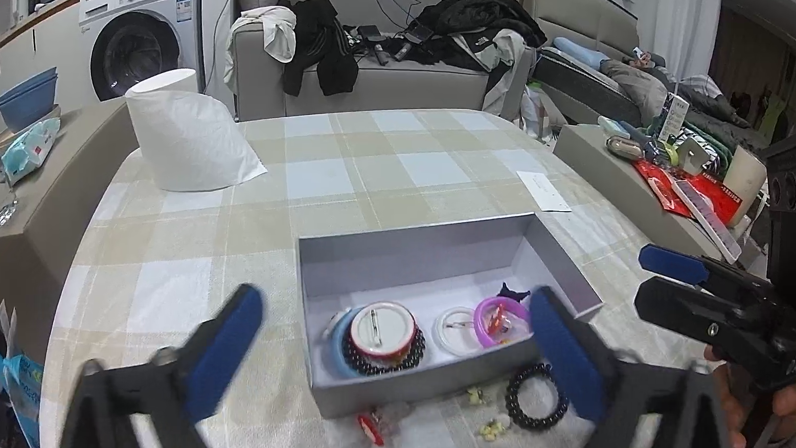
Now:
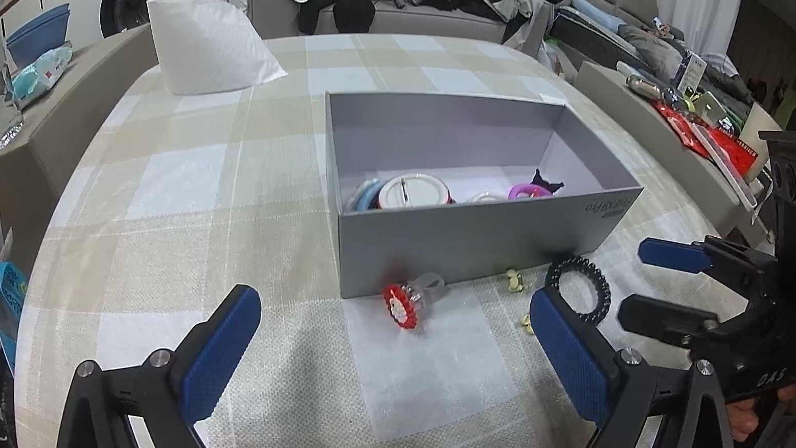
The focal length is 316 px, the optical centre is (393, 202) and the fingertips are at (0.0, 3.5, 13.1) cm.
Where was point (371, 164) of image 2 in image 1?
[345, 288]
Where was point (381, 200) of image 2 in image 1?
[353, 334]
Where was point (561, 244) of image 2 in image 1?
[522, 357]
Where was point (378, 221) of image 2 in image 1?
[344, 387]
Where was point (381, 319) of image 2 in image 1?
[356, 436]
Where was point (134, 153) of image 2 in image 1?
[126, 258]
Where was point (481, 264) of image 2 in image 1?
[444, 386]
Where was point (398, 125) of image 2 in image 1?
[368, 255]
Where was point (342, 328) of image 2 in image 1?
[324, 445]
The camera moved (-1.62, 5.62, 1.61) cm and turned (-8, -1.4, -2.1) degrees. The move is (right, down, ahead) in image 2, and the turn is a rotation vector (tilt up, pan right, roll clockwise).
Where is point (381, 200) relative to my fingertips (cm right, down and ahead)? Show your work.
Match in image 1: (353, 334)
Lens distortion: too large to triangulate
Estimated depth ≈ 18.2 cm
Right of the camera = (x - centre x) · depth / focal length = (381 - 393) · 18.2 / 316 = -0.7 cm
Down from the camera = (y - centre y) · depth / focal length = (200 - 202) · 18.2 / 316 = -0.1 cm
Offset = (right, down, depth) - fingertips = (-0.7, -0.1, 18.2) - (0.0, 3.5, 13.1) = (-0.7, -3.6, 5.1) cm
Between the fingers? no
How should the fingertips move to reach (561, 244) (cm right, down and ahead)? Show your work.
Match in image 1: (522, 357)
Lens distortion: too large to triangulate
Estimated depth ≈ 16.6 cm
Right of the camera ≈ 9.9 cm
Down from the camera ≈ 2.5 cm
Offset = (right, down, depth) - fingertips = (9.9, 2.5, 16.6) - (0.0, 3.5, 13.1) = (9.9, -1.0, 3.5) cm
Between the fingers? no
